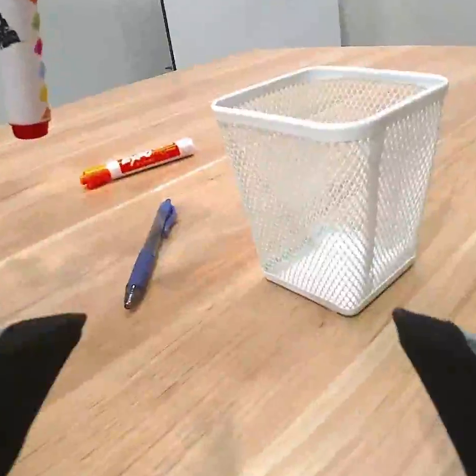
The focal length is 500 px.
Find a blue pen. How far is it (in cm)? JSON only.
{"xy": [144, 263], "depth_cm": 31.9}
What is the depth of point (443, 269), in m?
0.285
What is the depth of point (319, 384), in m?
0.220
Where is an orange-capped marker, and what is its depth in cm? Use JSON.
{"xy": [117, 168], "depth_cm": 48.6}
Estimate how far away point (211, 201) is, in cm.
41.7
